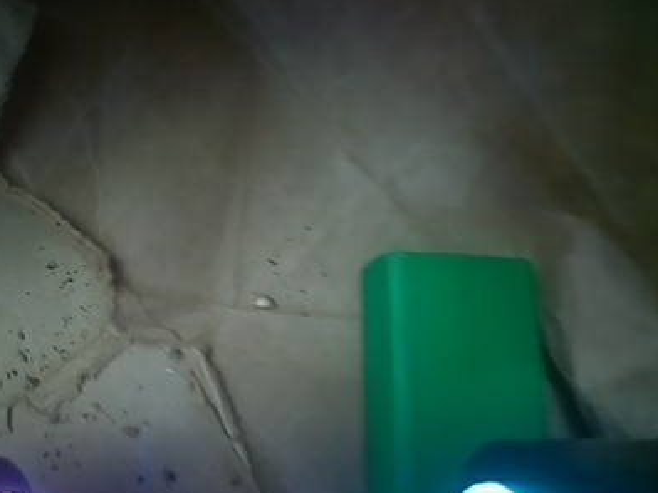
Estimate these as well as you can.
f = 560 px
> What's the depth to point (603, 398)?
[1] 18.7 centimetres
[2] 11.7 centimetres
2
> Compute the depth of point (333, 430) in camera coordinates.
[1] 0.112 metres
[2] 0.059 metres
1
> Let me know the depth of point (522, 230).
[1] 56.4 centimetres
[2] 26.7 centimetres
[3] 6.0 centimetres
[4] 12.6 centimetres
4
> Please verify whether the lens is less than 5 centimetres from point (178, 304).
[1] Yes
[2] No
2
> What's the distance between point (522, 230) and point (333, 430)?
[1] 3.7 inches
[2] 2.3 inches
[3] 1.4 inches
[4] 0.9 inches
2
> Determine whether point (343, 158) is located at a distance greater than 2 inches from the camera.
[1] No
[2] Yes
2
